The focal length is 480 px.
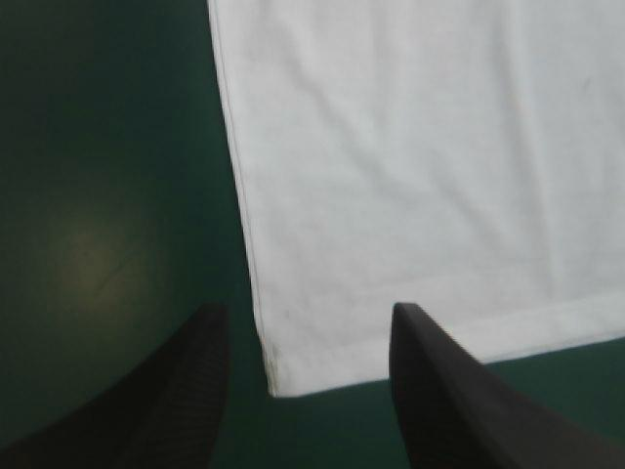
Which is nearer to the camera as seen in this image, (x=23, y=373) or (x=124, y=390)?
(x=124, y=390)

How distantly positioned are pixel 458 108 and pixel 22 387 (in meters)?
0.277

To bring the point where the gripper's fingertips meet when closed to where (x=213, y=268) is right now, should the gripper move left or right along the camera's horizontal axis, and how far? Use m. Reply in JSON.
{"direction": "left", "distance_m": 0.053}

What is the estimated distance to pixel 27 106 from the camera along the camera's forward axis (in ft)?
0.823

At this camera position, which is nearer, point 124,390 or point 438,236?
point 124,390

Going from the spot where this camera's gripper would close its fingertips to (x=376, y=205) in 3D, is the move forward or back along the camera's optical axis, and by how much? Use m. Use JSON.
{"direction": "forward", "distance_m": 0.143}

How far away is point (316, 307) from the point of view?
0.265m

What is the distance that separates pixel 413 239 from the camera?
265 mm

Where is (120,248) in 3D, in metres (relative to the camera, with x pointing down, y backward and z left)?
(0.020, -0.258, 0.100)

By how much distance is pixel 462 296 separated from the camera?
268 millimetres

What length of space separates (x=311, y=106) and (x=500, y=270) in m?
0.137

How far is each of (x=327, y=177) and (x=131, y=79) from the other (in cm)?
11.4

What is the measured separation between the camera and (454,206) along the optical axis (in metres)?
0.265

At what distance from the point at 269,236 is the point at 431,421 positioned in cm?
18.0

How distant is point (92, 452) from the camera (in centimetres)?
6.1

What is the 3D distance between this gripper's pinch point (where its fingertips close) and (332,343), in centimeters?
15.3

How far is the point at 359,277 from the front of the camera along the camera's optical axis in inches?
10.44

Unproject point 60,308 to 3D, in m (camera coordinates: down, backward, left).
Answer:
(0.052, -0.258, 0.132)

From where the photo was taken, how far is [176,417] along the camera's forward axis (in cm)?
7.8

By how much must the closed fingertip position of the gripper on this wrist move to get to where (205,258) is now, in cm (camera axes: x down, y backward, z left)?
(-0.6, -14.0, 5.7)

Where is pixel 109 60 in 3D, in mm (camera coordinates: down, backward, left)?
(-78, -252, 103)

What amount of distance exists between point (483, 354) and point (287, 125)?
0.547 feet

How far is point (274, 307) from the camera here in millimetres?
264

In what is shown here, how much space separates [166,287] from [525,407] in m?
0.216
